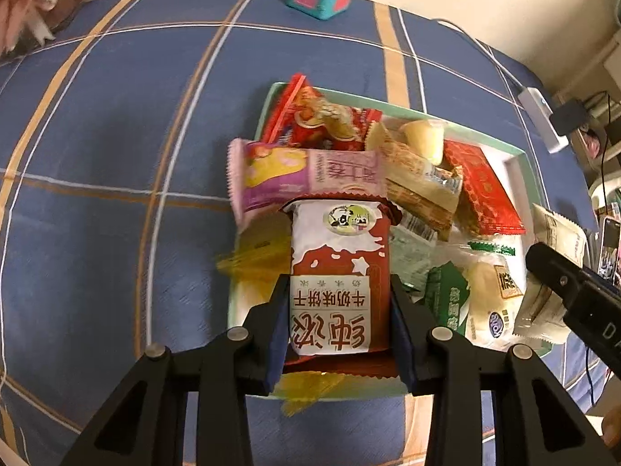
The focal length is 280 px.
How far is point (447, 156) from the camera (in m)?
0.252
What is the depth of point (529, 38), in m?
0.392
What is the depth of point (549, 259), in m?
0.120
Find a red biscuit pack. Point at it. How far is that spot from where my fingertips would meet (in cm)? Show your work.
Where the fingertips would meet: at (335, 283), depth ≈ 13.1 cm
Red biscuit pack: at (303, 120), depth ≈ 19.3 cm
Forward = object depth − fingertip depth = 19.3 − 13.1 = 6.2 cm
Right of the fingertips ≈ -2.3 cm
Down from the fingertips ≈ -10.0 cm
Total distance = √(forward² + right² + down²) = √(6.2² + (-2.3)² + (-10.0)²) = 12.0 cm
